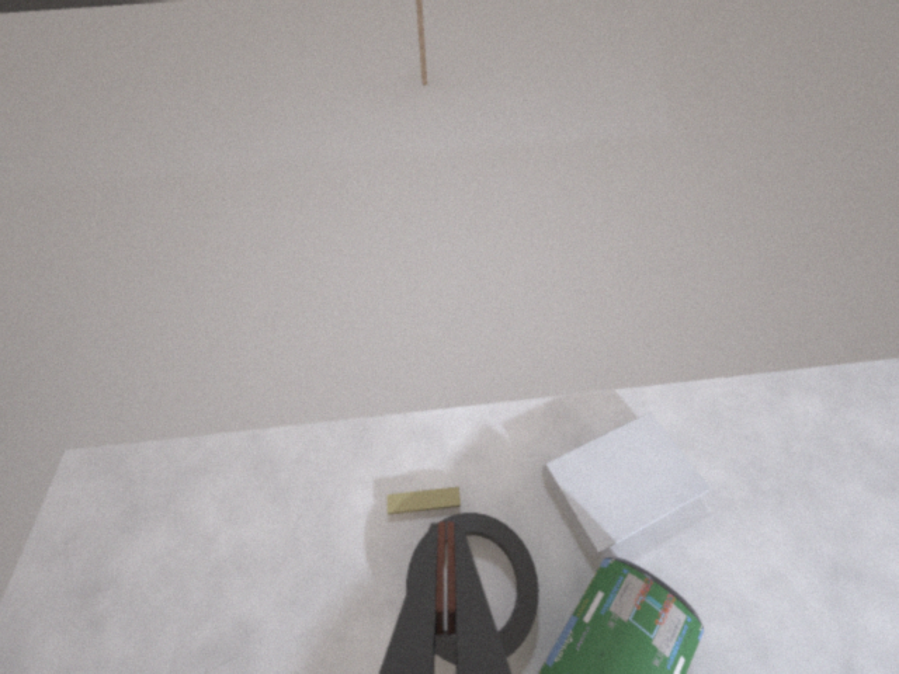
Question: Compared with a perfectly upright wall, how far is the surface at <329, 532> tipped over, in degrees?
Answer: 90°

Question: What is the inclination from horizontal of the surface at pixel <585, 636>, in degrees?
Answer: 51°

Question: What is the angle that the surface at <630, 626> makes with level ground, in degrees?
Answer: 18°

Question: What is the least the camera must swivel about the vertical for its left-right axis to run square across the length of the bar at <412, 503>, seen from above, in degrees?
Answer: 86°

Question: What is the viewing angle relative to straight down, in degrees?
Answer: 34°

